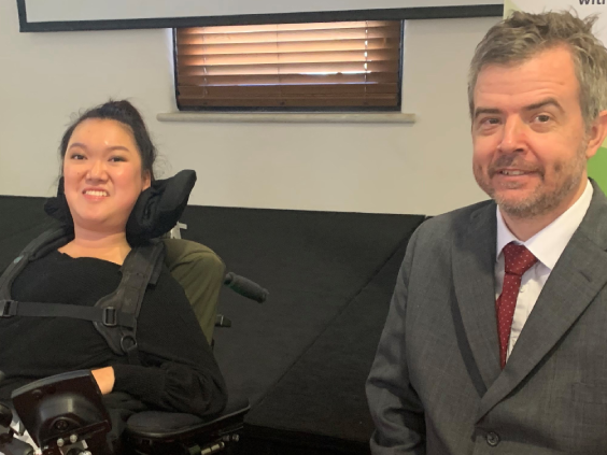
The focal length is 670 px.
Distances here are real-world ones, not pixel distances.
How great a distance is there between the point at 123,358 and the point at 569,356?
0.98 metres

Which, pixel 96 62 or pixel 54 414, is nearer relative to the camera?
pixel 54 414

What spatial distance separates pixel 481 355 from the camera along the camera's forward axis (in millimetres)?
1116

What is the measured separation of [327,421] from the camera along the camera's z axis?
6.70 ft

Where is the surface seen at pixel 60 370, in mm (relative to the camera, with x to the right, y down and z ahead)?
(-542, 321, 1538)

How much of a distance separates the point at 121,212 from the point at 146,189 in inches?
3.7

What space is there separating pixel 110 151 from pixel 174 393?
655 mm

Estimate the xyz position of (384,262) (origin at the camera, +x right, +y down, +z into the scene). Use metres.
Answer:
(0.45, 0.20, 3.72)

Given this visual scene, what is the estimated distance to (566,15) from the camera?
1095 millimetres

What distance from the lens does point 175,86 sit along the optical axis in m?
5.07

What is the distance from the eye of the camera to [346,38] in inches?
177

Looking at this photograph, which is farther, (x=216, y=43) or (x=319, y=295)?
(x=216, y=43)

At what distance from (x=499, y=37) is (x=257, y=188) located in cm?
395

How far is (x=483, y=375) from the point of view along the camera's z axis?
1.11m

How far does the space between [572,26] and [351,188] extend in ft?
12.0

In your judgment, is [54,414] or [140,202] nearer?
[54,414]

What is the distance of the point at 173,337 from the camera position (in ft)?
5.15

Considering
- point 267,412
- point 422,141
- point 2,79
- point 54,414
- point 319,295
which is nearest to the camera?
point 54,414

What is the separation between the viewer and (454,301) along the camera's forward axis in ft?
3.96

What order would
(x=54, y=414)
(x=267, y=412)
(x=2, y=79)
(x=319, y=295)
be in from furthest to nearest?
(x=2, y=79) → (x=319, y=295) → (x=267, y=412) → (x=54, y=414)

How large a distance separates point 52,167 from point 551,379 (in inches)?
204

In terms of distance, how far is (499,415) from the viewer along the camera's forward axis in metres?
1.07

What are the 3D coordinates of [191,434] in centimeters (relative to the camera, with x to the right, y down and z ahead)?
(-23, 42, 137)
